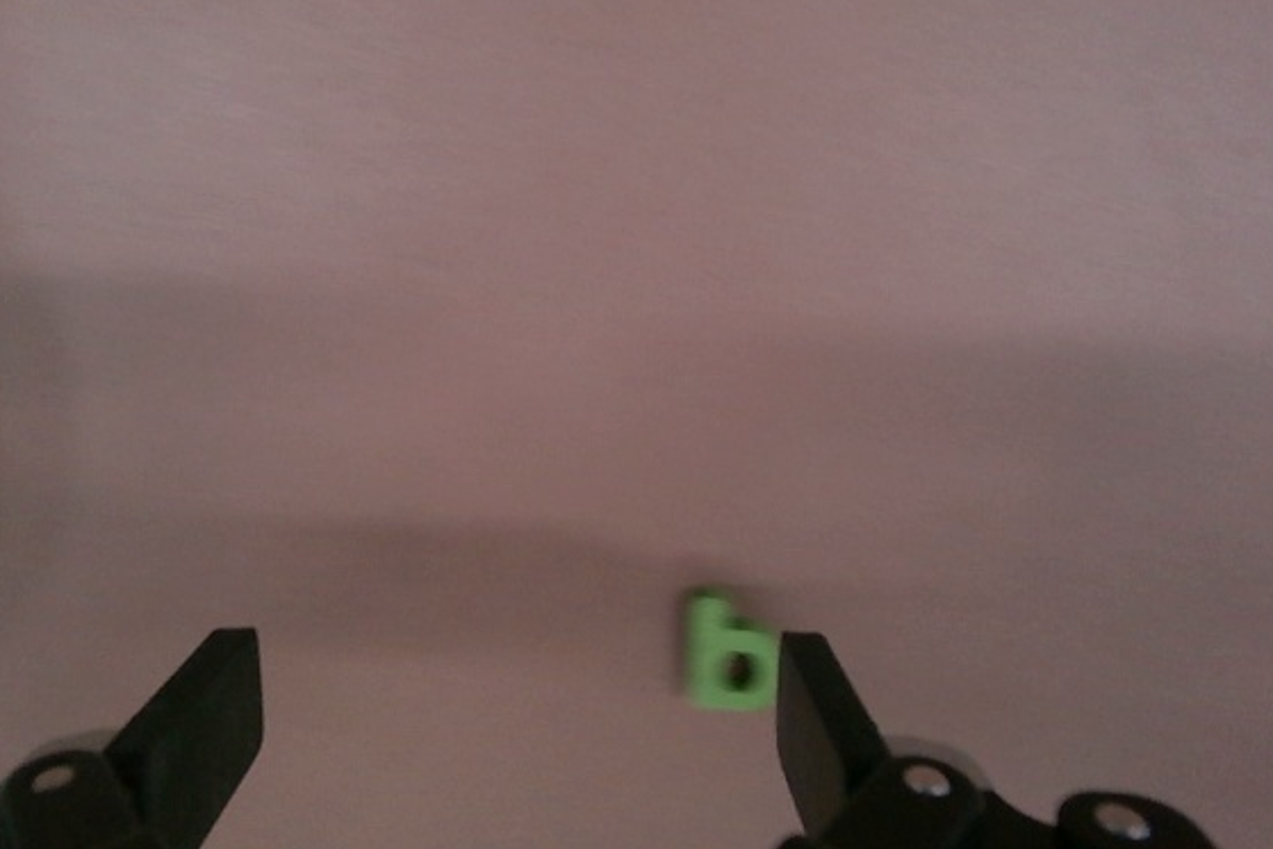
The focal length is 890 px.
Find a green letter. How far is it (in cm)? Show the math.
Position in the image: (732, 658)
Opposite edges: (732, 608), (732, 709)
Size in pixels = 709 - 608 = 101 px
Real size ≈ 2.7 cm
Depth = focal length × real size / size in pixels = 890 × 2.7 / 101 = 23.8 cm
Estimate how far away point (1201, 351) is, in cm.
22.8
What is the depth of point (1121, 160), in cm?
22.3
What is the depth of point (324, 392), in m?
0.243
